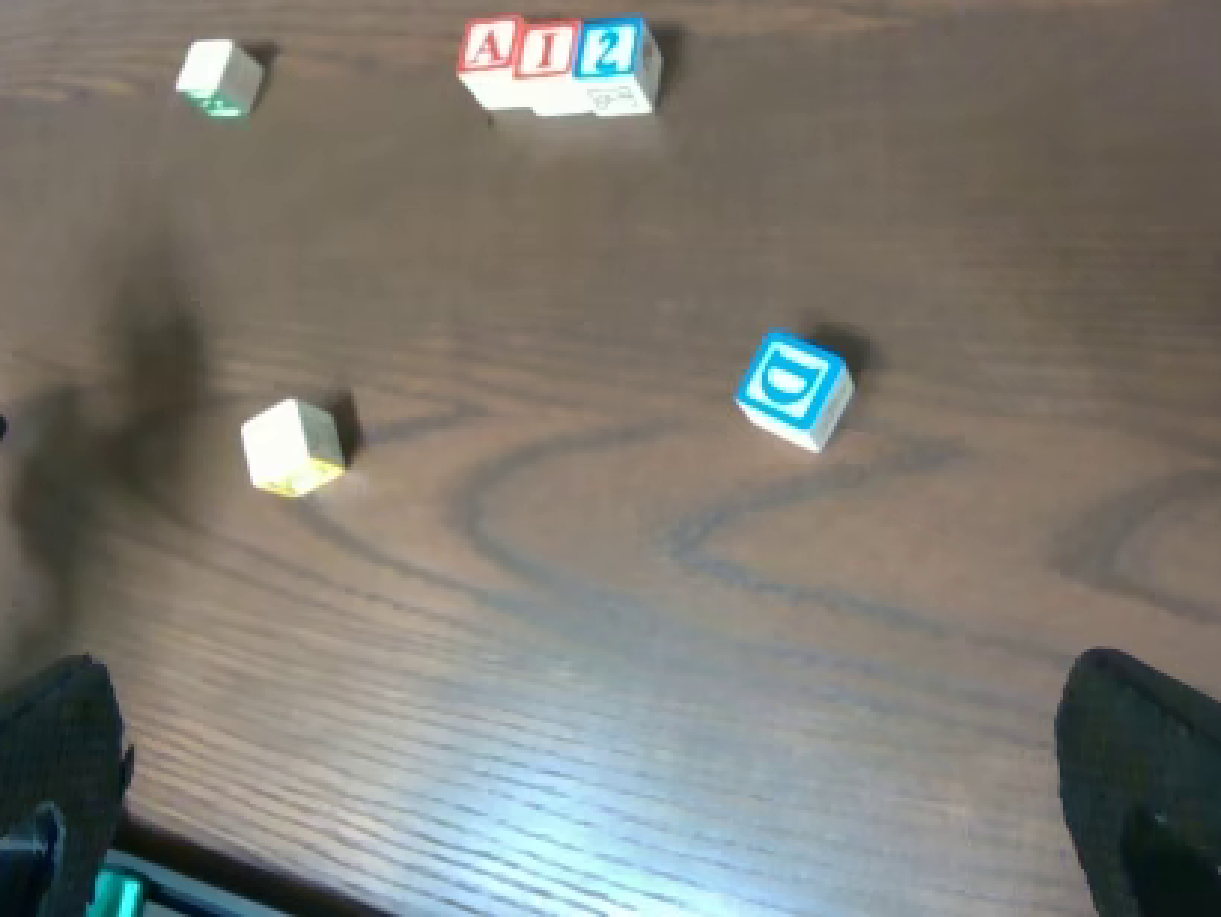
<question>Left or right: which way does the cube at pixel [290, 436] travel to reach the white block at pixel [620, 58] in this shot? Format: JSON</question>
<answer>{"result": "right"}</answer>
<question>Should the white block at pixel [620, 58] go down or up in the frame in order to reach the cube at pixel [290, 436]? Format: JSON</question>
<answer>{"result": "down"}</answer>
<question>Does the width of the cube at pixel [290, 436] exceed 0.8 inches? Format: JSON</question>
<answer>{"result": true}</answer>
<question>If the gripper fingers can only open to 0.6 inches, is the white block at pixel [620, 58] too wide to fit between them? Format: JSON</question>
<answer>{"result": true}</answer>
